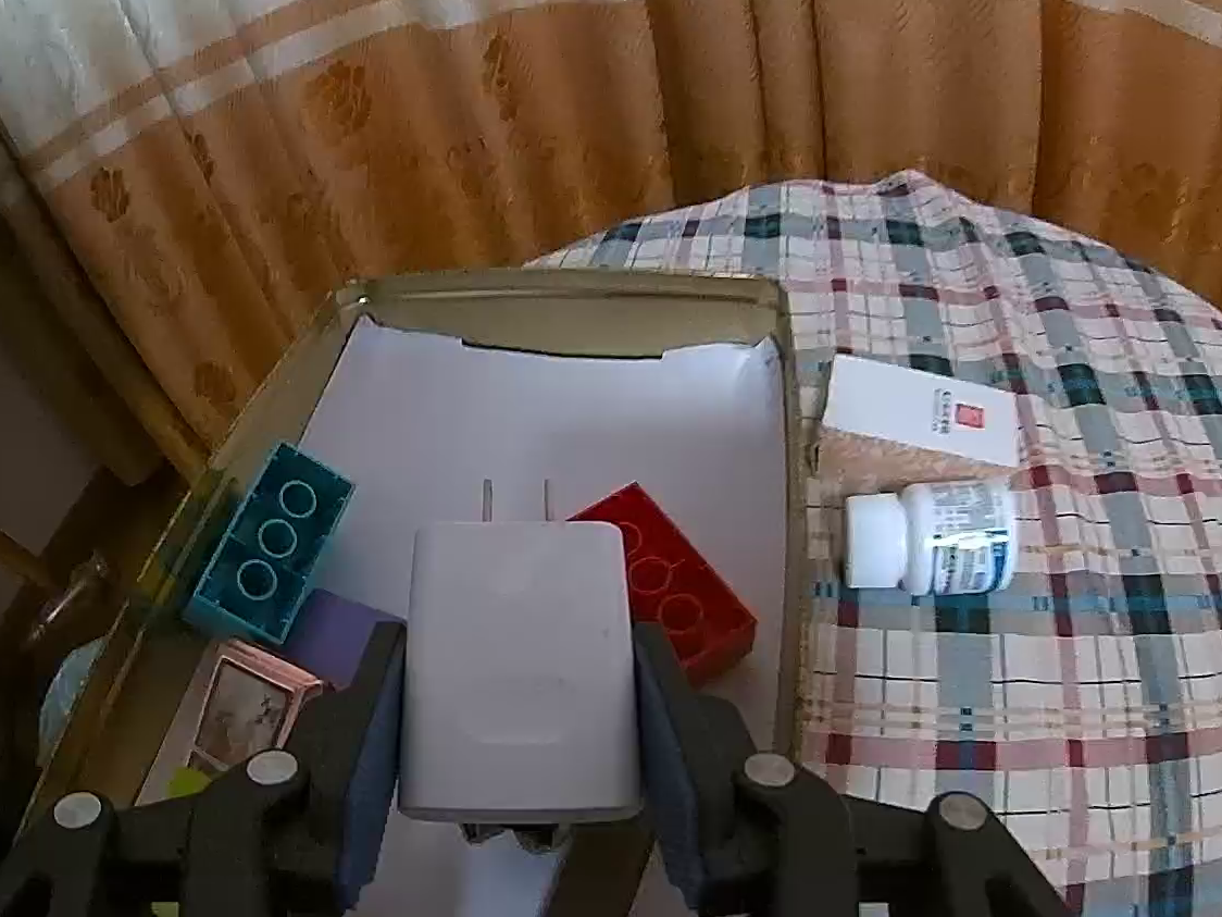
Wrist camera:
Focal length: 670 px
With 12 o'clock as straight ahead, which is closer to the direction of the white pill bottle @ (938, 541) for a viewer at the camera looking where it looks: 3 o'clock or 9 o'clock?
3 o'clock
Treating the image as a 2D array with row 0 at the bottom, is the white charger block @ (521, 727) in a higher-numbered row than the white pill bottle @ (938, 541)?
no
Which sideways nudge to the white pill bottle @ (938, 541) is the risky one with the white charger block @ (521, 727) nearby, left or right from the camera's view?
left
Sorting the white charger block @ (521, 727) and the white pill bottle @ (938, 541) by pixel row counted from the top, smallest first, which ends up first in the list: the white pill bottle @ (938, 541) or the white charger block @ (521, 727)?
the white pill bottle
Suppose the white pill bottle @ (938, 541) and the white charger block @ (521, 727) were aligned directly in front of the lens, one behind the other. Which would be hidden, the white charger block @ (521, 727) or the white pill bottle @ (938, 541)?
the white pill bottle
